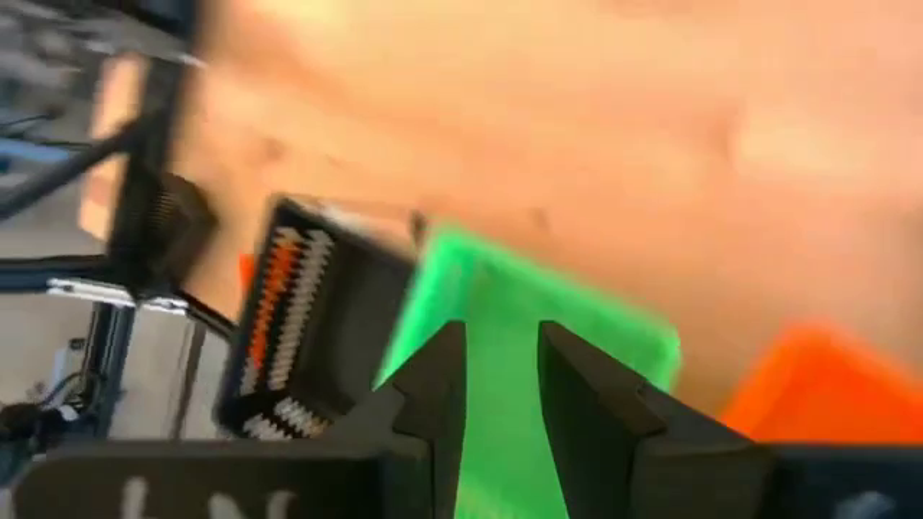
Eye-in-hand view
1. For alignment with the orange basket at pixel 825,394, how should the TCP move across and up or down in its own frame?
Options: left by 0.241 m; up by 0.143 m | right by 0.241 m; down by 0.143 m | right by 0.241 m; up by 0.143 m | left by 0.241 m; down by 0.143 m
right by 0.241 m; down by 0.143 m
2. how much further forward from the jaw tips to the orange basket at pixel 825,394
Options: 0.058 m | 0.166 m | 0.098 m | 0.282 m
0.166 m
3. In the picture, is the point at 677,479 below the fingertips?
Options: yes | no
yes
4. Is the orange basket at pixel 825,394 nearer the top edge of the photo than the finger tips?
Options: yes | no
no
